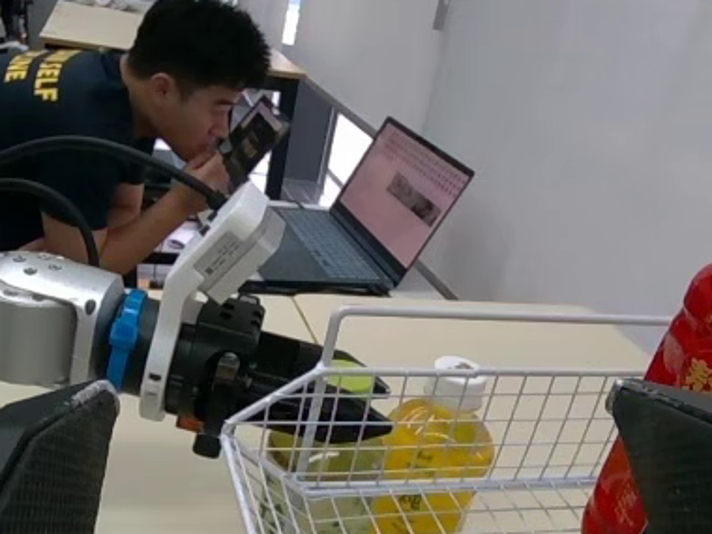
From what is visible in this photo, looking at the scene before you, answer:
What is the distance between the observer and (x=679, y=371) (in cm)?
24.0

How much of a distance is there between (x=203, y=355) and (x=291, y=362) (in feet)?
0.148

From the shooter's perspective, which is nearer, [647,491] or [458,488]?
[647,491]

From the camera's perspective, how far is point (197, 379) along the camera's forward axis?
0.325m

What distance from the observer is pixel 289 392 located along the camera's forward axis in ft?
0.802

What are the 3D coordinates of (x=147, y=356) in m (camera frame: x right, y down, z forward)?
(-0.094, 0.040, 0.322)

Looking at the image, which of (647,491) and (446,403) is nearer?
(647,491)

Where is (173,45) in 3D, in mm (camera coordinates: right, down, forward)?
(-254, -304, 1030)

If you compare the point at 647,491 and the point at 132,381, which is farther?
the point at 132,381

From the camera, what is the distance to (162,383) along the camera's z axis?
1.052 ft

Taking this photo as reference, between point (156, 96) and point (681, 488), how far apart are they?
1.056 m

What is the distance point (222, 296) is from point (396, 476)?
123 mm

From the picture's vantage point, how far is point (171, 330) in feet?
1.045

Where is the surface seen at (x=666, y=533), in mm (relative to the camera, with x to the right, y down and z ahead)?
(39, 33, 91)

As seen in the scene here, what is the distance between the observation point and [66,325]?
1.049ft

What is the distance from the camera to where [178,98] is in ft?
3.465

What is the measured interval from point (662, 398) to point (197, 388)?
0.861 ft

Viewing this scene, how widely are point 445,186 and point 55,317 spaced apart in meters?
0.955

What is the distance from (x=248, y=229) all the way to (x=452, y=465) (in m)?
0.163

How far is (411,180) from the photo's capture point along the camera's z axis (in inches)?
51.00

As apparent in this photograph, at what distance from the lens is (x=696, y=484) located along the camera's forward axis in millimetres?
83
